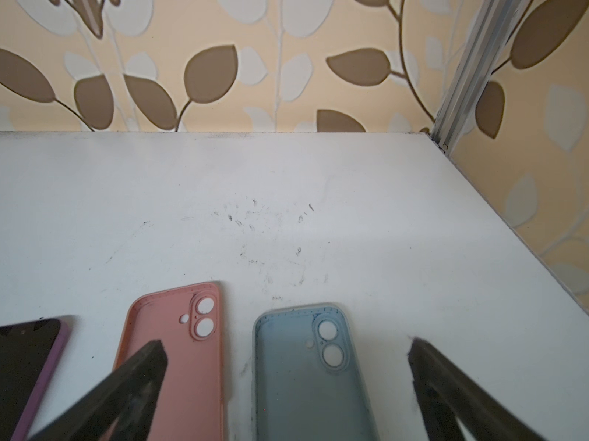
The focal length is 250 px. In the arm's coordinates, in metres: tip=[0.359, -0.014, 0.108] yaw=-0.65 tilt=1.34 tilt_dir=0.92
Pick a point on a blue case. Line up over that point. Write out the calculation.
Blue case: pixel (306, 381)
Going straight down, the gripper lands at: (284, 426)
Error right in the image ~ 0.016 m
Error up in the image ~ 0.024 m
Image right, in the arm's axes = (cos(yaw), sin(yaw)) = (cos(-0.65), sin(-0.65)) = (0.796, -0.605)
Image up, in the arm's axes = (-sin(yaw), cos(yaw)) = (0.605, 0.796)
Move = error right * image right + error up * image up = 0.016 * (0.796, -0.605) + 0.024 * (0.605, 0.796) = (0.027, 0.009) m
Target = tip + move = (0.359, -0.014) + (0.027, 0.009) = (0.386, -0.005) m
Distance to move = sqrt(0.027**2 + 0.009**2) = 0.028 m
Lined up before the move (within 0.02 m)? 0.028 >= 0.02, so no
